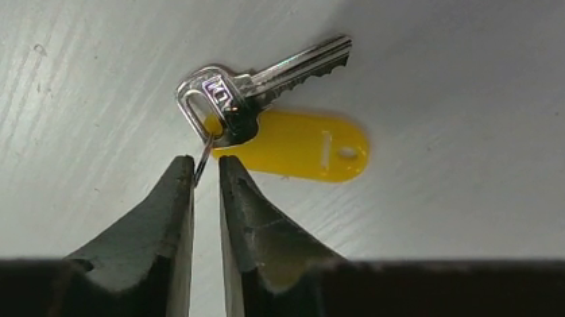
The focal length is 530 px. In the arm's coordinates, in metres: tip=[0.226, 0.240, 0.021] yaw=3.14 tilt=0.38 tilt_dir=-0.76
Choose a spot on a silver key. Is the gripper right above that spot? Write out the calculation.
Silver key: at (235, 97)
Spot straight below the gripper: (216, 141)
Offset right in the picture: about 0.005 m
Offset up in the picture: about 0.016 m
Picture right, in the arm's axes = (cos(yaw), sin(yaw)) = (cos(3.14), sin(3.14)) = (-1.000, 0.002)
Picture up, in the arm's axes = (-sin(yaw), cos(yaw)) = (-0.002, -1.000)
Move = offset right * picture right + offset up * picture up = 0.005 * (-1.000, 0.002) + 0.016 * (-0.002, -1.000) = (-0.005, -0.016) m
New position = tip + move = (0.226, 0.240) + (-0.005, -0.016) = (0.221, 0.224) m
Length of the move = sqrt((-0.005)^2 + (-0.016)^2) = 0.017 m
Lined up (within 0.02 m)? 0.017 < 0.02, so yes
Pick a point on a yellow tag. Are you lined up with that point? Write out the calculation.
Yellow tag: at (301, 145)
Spot straight below the gripper: (216, 141)
Offset right in the picture: about 0.025 m
Offset up in the picture: about 0.004 m
Picture right, in the arm's axes = (cos(yaw), sin(yaw)) = (cos(3.14), sin(3.14)) = (-1.000, 0.002)
Picture up, in the arm's axes = (-sin(yaw), cos(yaw)) = (-0.002, -1.000)
Move = offset right * picture right + offset up * picture up = 0.025 * (-1.000, 0.002) + 0.004 * (-0.002, -1.000) = (-0.025, -0.004) m
New position = tip + move = (0.226, 0.240) + (-0.025, -0.004) = (0.201, 0.236) m
Length of the move = sqrt((-0.025)^2 + (-0.004)^2) = 0.025 m
Lined up (within 0.02 m)? 0.025 >= 0.02, so no
